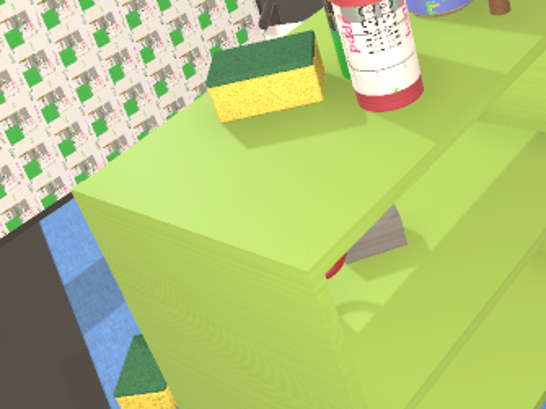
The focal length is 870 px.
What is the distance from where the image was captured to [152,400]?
971 millimetres

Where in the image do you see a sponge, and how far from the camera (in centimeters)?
(266, 77), 69.3 centimeters

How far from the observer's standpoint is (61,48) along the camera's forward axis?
1.15 metres

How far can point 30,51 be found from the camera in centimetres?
112.7

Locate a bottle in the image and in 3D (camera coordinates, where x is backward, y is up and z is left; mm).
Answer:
[372,13], at (-616, 137, -71)

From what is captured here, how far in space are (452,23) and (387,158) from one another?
210mm

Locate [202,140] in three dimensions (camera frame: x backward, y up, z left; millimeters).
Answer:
(-706, 52, 56)

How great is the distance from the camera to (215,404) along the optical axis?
0.77m

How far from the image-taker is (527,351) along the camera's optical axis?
0.89m

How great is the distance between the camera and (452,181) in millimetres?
862

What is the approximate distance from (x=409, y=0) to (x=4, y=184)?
62.2cm

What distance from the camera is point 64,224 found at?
4.531 ft

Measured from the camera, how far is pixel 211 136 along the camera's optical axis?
70.9 centimetres

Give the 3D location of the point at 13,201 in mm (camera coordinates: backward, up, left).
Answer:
(-1168, 5, 339)
